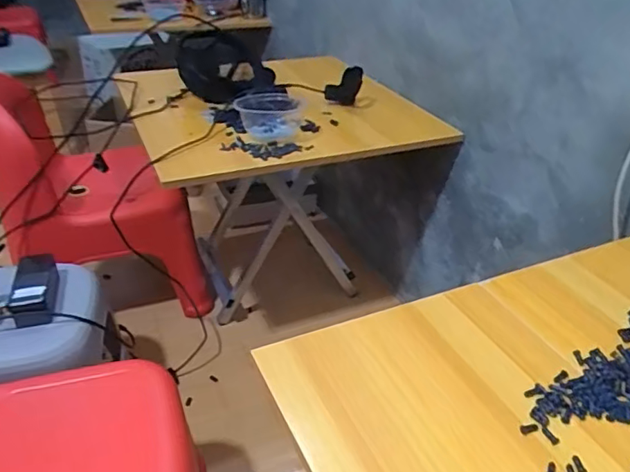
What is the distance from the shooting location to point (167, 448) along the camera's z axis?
78.9 centimetres

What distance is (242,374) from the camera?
1178 millimetres

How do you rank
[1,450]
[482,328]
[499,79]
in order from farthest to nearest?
1. [499,79]
2. [1,450]
3. [482,328]

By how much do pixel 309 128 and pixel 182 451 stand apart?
2.066 feet

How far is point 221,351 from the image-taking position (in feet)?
4.052

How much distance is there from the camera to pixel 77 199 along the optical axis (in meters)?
1.231

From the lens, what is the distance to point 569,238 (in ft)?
2.951

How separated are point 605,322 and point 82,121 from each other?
1767mm

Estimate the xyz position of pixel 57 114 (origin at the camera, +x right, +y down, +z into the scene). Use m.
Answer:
(-0.901, -0.425, 1.865)

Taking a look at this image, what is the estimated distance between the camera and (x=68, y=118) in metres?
1.886

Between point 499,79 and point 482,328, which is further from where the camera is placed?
point 499,79

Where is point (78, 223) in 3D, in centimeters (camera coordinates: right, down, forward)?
(-49.3, -2.7, 111.3)

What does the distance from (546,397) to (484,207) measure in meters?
0.622

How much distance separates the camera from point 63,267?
38.72 inches

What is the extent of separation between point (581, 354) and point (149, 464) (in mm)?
608

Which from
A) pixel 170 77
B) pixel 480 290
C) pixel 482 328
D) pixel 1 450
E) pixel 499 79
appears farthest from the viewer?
pixel 170 77

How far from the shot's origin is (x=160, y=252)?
49.93 inches

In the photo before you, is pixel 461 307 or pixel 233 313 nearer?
pixel 461 307

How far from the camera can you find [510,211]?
102.9 cm

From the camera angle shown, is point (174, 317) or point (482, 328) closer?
point (482, 328)

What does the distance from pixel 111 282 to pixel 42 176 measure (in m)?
0.457

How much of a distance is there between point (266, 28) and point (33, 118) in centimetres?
103.7

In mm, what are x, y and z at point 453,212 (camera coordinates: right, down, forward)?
(301, -51, 1165)
